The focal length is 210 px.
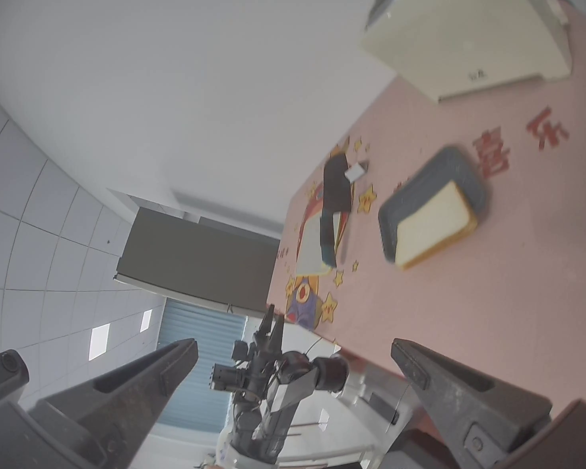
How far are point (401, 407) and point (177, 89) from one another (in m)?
1.00

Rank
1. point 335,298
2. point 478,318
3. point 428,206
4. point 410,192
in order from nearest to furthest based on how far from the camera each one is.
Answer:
point 478,318 → point 428,206 → point 410,192 → point 335,298

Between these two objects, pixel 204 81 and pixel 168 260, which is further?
pixel 168 260

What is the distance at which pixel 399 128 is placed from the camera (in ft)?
1.11

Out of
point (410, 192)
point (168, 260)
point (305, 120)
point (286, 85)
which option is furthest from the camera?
point (168, 260)

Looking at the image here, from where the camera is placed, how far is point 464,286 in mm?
164

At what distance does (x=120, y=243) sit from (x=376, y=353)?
12.602 ft

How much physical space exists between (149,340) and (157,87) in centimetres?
630.9

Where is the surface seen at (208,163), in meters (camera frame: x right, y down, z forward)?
(-0.419, -0.352, 0.952)

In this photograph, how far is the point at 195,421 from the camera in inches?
161.45

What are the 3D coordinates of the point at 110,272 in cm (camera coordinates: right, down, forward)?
(-291.4, 59.0, 261.1)

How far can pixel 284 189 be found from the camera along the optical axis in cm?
105.9

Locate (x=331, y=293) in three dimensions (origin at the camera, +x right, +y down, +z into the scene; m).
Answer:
(0.082, 0.127, 0.426)

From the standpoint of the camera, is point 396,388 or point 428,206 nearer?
point 428,206

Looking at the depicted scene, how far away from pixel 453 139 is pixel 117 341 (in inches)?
202.04

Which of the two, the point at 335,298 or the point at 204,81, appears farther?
the point at 204,81

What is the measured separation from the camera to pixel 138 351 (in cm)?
391.6

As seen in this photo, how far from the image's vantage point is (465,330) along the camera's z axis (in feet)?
0.48

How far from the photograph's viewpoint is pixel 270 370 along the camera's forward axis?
383 millimetres

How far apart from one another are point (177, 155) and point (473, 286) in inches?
45.50

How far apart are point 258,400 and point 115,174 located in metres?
1.72

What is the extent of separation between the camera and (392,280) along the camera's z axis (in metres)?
0.27

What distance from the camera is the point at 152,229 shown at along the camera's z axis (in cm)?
118.8
